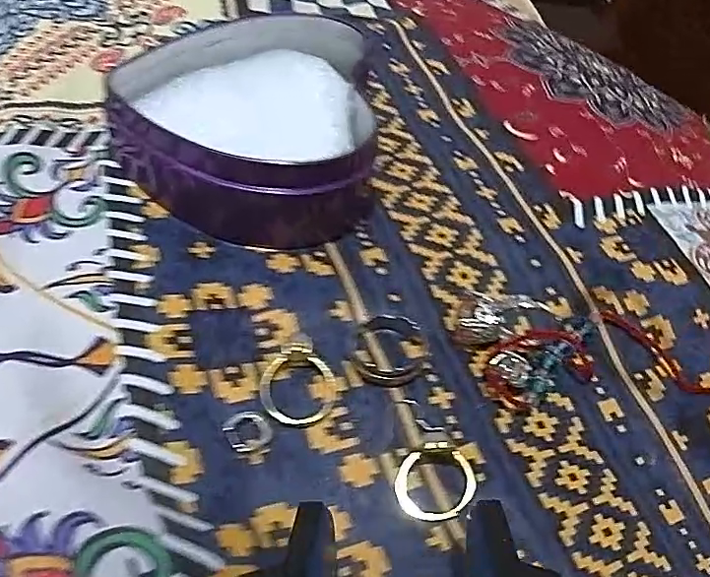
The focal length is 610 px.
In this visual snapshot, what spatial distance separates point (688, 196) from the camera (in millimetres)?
228

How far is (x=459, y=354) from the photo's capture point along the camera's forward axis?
0.554 feet

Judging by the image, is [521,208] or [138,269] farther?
[521,208]

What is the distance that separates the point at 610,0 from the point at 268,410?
2.25m

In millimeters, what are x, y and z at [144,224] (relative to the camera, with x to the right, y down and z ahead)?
(-69, -22, 191)

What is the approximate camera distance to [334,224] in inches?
7.47

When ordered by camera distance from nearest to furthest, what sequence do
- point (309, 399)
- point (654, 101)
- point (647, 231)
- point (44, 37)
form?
point (309, 399), point (647, 231), point (44, 37), point (654, 101)

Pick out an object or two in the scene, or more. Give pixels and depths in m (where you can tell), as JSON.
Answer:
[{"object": "red beaded bracelet", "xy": [531, 365]}, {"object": "gold ring", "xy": [437, 485]}, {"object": "gold hoop", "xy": [296, 387]}, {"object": "dark ring", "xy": [393, 351]}, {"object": "purple heart-shaped box", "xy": [245, 168], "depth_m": 0.169}, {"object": "small silver ring", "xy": [245, 429]}]

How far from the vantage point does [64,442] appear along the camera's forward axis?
0.12 meters

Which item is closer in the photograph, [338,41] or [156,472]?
[156,472]

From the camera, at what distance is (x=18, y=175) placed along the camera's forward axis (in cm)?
19.2

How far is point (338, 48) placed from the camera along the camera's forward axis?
0.22 metres

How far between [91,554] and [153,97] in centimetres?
15.4

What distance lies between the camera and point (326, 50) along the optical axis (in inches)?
8.69

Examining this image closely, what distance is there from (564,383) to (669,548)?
0.06 meters

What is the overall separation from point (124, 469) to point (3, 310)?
0.217 feet

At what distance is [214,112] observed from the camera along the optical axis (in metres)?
0.20

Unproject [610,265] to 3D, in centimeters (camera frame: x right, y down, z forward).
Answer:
(8.6, -1.0, 19.3)
